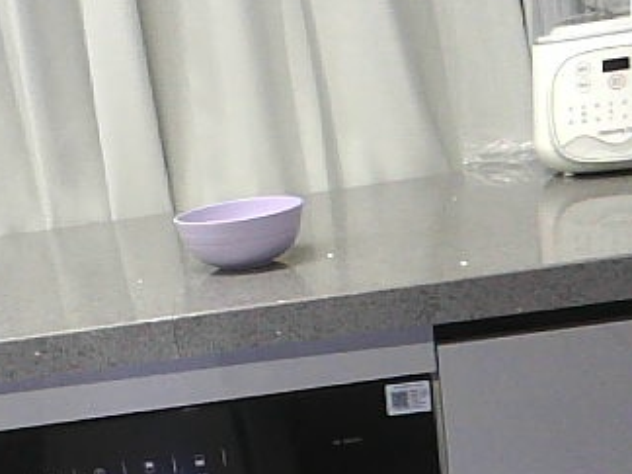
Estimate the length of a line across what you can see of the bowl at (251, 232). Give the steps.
Physical size ≈ 11.6 cm
Edge pixels: (183, 242), (299, 226)
Size in the image = sqrt((299 - 183)^2 + (242 - 226)^2) = 117 px
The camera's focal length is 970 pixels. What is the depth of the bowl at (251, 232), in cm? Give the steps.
Depth = focal length * physical size / size in the image = 970 * 11.6 / 117 = 96.2 cm
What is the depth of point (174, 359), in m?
0.860
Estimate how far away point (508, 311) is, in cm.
83.3
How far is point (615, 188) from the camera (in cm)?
110.9
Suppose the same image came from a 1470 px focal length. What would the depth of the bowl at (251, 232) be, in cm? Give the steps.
Depth = focal length * physical size / size in the image = 1470 * 11.6 / 117 = 145.7 cm
